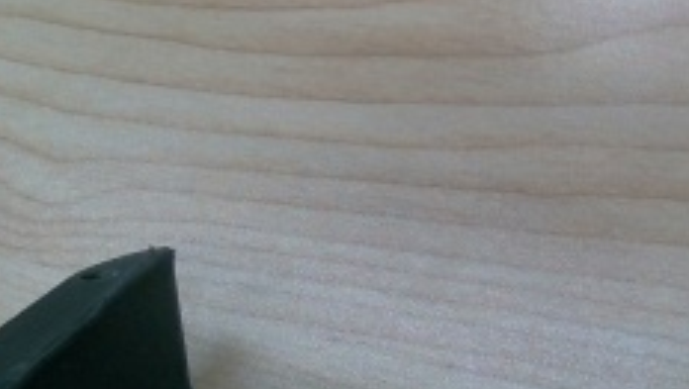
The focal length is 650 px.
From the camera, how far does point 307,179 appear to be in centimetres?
11.6

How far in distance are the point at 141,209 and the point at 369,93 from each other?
1.79 inches

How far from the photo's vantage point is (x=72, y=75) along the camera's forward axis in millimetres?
135

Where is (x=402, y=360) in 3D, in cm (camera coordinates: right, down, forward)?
(0.9, 2.6, 9.8)

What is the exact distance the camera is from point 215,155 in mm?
122

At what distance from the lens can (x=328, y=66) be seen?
12.9 centimetres

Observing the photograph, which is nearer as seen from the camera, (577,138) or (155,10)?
(577,138)

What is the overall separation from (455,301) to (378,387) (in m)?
0.018

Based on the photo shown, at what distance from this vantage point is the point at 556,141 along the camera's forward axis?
0.372 ft

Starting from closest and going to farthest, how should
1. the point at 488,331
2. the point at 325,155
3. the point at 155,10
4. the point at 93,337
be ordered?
the point at 93,337, the point at 488,331, the point at 325,155, the point at 155,10

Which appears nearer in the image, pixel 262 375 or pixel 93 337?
pixel 93 337

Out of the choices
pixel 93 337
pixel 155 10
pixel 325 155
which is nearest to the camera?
pixel 93 337

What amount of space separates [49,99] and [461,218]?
0.269 feet

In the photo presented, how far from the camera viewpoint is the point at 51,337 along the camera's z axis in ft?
0.216

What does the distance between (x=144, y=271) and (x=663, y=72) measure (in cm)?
9.9

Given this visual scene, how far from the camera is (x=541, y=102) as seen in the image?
118 millimetres

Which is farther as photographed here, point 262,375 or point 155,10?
point 155,10

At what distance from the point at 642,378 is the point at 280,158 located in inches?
2.81

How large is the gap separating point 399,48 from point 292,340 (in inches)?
2.39

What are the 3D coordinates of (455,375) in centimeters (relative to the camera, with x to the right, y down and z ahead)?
(1.7, 2.8, 9.6)

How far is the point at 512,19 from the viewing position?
12.9 cm

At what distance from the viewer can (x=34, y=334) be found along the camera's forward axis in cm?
6.7

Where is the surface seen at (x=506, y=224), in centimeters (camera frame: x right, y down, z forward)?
(2.8, 0.5, 10.7)
